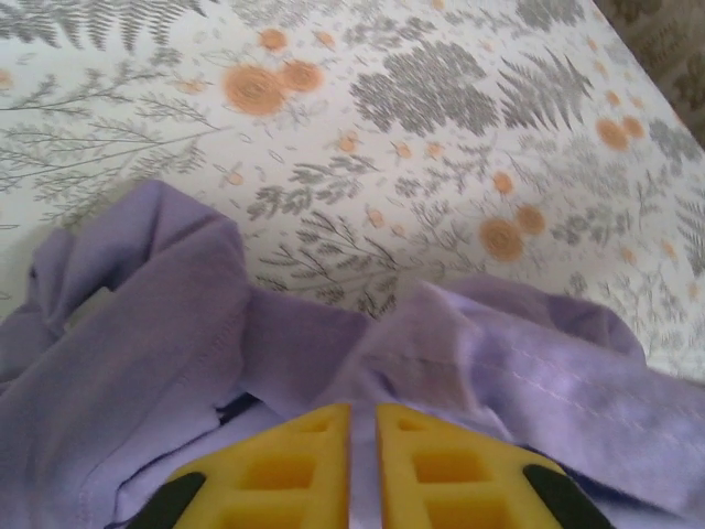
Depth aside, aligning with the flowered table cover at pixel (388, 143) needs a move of 22 mm to the right and 10 mm up.
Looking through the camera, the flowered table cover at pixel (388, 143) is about 337 mm away.
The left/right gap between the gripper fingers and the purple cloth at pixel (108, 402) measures 102 mm to the left.
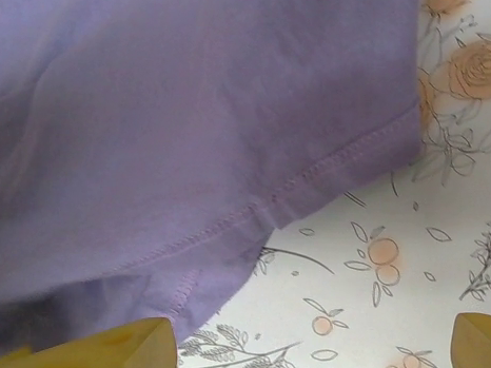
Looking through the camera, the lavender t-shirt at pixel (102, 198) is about 200 mm away.
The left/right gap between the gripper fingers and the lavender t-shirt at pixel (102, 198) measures 101 mm to the left.
